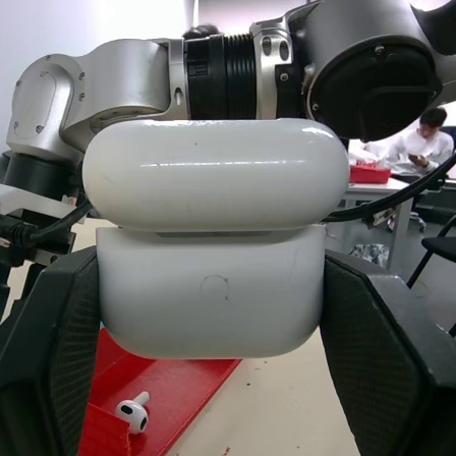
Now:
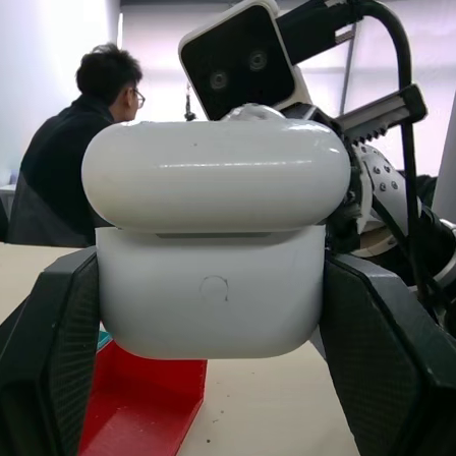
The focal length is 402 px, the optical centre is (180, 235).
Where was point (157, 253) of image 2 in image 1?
moved
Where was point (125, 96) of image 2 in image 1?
hidden
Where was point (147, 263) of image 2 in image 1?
moved
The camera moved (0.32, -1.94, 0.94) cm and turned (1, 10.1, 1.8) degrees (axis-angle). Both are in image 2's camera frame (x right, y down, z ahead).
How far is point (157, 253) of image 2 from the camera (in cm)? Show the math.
Same point in image 1: it moved, so can't triangulate
Depth ≈ 8.5 cm
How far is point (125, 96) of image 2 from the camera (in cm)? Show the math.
Same point in image 1: hidden, so can't triangulate
Depth ≈ 123.5 cm
